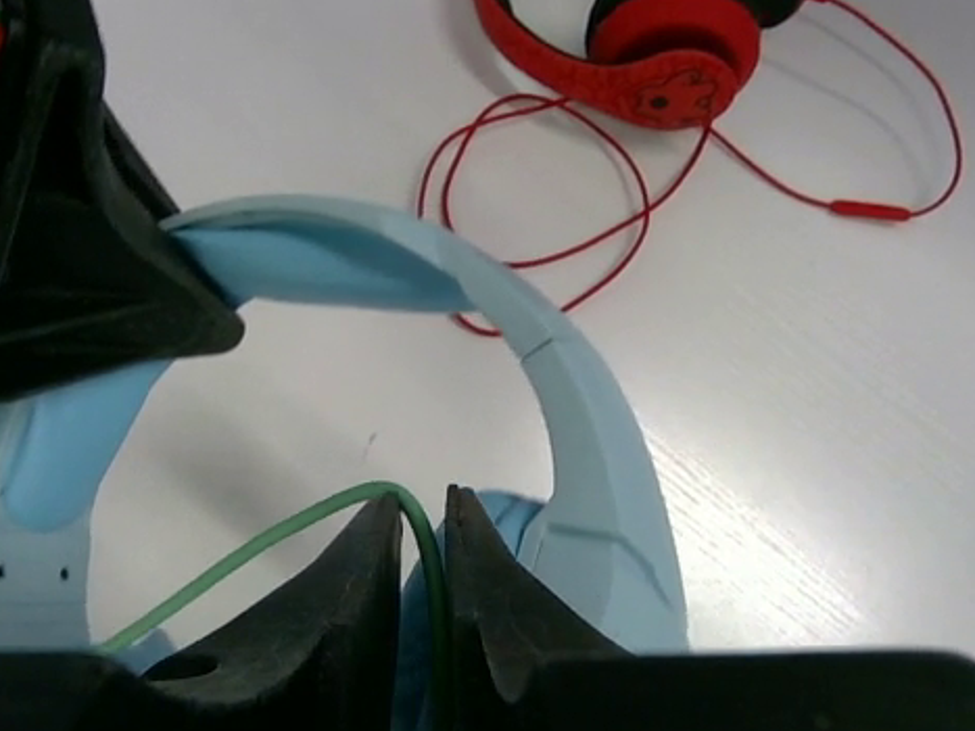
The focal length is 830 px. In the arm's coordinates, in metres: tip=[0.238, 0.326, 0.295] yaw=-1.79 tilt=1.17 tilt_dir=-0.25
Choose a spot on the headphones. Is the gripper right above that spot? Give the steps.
Headphones: at (679, 19)
Going straight down, the gripper lands at: (412, 599)
Gap right in the image ≈ 0.126 m
Gap up in the image ≈ 0.266 m
Image right, in the arm's axes = (cos(yaw), sin(yaw)) = (cos(-1.79), sin(-1.79)) = (-0.217, -0.976)
Image up, in the arm's axes = (-sin(yaw), cos(yaw)) = (0.976, -0.217)
Move = gap right × image right + gap up × image up = 0.126 × (-0.217, -0.976) + 0.266 × (0.976, -0.217) = (0.232, -0.181) m
Target = tip + move = (0.238, 0.326) + (0.232, -0.181) = (0.470, 0.145) m
Distance to move = √(0.232² + (-0.181)²) = 0.294 m
Lined up (within 0.02 m)? 0.294 ≥ 0.02, so no
